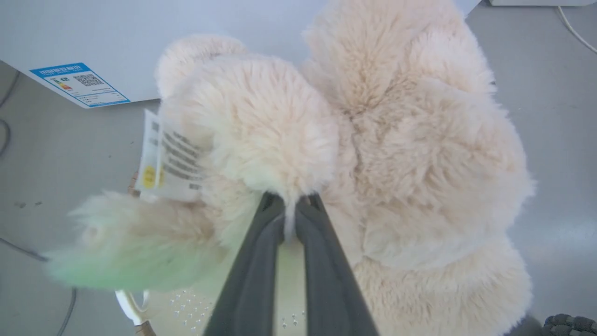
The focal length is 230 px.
Question: Between the spot at (253, 39) and the spot at (91, 139), which is at greater depth?
Answer: spot at (91, 139)

Question: What's the z-distance of the spot at (43, 210) from the camera? Answer in m. Leave out the unit.
Answer: 0.364

Question: From this vantage point, how far off is the spot at (144, 88)? Answer in m. Leave out the unit.
Answer: 0.353

Question: The spot at (57, 239) from the spot at (43, 210), distance? Answer in m. Leave out the unit.
Answer: 0.058

Question: How far is the spot at (57, 239) from me, looking through this camera? Answer in m. Leave out the unit.
Answer: 0.355

Question: How far away from the viewer does the spot at (75, 45) sit? Answer in m. Leave out the unit.
Answer: 0.250

